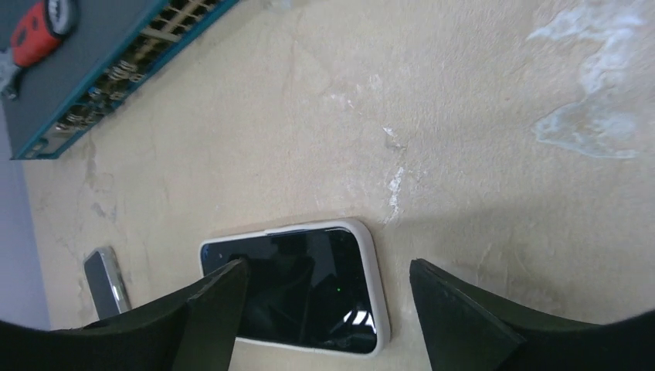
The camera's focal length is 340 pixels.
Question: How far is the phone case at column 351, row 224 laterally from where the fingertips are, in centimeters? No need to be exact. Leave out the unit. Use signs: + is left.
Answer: -1

